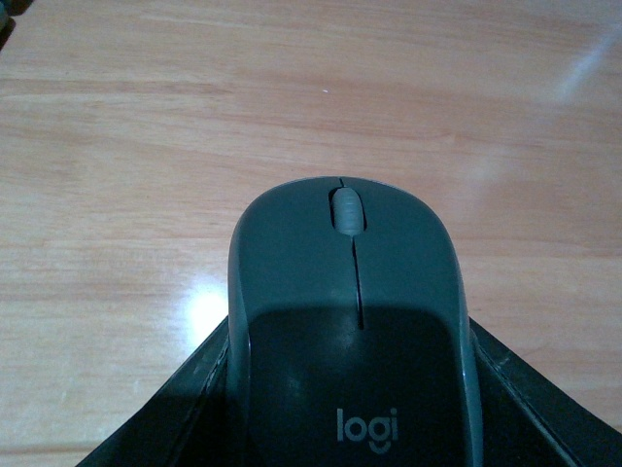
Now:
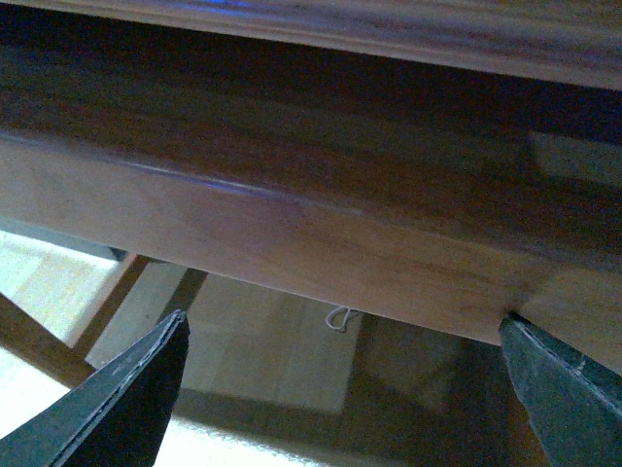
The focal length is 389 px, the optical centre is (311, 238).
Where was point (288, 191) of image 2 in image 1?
out of view
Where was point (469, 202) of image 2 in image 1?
out of view
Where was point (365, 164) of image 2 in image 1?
out of view
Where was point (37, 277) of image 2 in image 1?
out of view
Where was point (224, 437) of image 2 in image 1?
out of view
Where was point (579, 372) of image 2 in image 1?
on the gripper
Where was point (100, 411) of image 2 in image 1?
on the gripper
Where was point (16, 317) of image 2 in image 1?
out of view
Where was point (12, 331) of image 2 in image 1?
out of view
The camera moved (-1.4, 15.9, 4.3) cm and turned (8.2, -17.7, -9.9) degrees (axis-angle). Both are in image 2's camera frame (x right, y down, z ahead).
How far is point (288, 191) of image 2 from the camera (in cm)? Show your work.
In image 1: out of view, so can't triangulate
Estimated depth ≈ 8.9 cm
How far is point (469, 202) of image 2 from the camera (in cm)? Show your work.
In image 1: out of view, so can't triangulate
Estimated depth ≈ 8.8 cm
